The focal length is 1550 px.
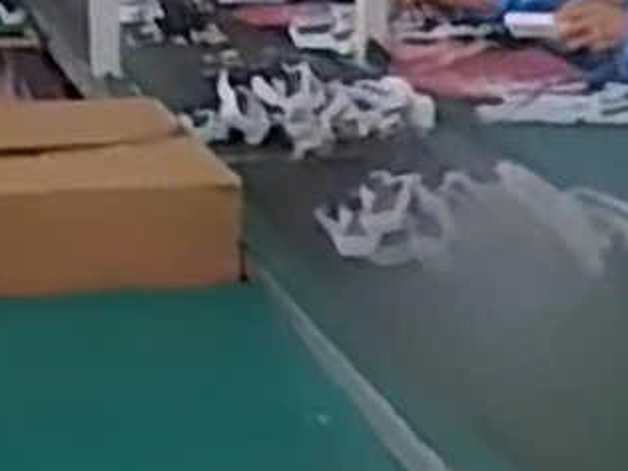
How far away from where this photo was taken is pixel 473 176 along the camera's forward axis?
57.09 inches

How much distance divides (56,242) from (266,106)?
1.599 ft

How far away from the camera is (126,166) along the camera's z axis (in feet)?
4.625

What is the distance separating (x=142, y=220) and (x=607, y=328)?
0.417 meters

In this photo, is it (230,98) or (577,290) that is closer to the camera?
(577,290)

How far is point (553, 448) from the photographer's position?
1.381 metres

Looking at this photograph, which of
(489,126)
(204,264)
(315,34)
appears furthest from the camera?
(315,34)

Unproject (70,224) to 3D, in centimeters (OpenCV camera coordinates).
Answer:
(-20.5, -0.9, 129.9)

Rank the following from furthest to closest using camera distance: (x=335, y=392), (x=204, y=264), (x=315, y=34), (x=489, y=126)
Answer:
(x=315, y=34) → (x=489, y=126) → (x=204, y=264) → (x=335, y=392)

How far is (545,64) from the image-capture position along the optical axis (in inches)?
79.36

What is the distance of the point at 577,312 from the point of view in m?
1.392

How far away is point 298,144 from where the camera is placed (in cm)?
171.3

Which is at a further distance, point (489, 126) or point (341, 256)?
point (489, 126)

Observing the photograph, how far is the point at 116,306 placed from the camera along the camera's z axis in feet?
4.122

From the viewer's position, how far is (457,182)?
1.441 meters

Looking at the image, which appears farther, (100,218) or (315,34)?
(315,34)

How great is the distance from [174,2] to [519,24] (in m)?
0.562

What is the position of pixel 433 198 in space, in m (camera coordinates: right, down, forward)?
(0.106, -0.033, 1.391)

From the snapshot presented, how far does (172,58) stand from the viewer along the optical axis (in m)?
2.240

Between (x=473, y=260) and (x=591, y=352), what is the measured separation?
12.9 centimetres

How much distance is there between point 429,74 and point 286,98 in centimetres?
37.8

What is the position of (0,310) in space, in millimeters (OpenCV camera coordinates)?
(-255, 61, 1256)

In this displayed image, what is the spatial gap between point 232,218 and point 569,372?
328 millimetres
